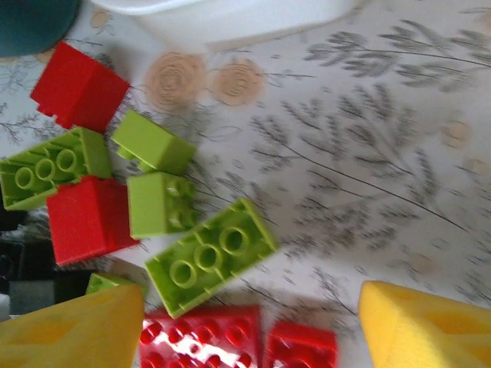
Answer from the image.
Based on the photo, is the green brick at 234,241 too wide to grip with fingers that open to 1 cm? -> Yes
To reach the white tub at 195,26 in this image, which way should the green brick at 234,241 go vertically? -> Up
